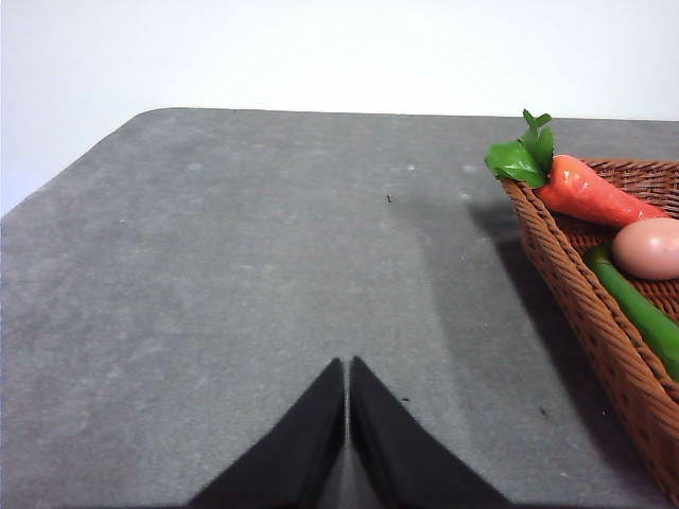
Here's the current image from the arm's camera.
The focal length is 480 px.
Q: Identify whichever of pixel (110, 202) and pixel (564, 418) lies farther from the camera.
A: Pixel (110, 202)
Q: Identify whichever of pixel (289, 222) and pixel (299, 102) lies farther from the camera.
A: Pixel (299, 102)
Q: Identify whichever of pixel (150, 258) and pixel (85, 406) lies farther from the camera.
A: Pixel (150, 258)
Q: Estimate the distance that separates pixel (150, 258) and pixel (110, 202). In cm, please. Round it. Say it as you would aloud.
A: Twelve centimetres
Q: What is the true 3D distance from pixel (85, 406) to pixel (289, 222)? In cm, please. Round it. Say it as you would aloud.
A: Twenty-three centimetres
Q: i need the depth for pixel (279, 146)
In cm, please. Round it. Say it as you would aloud.
A: Sixty centimetres
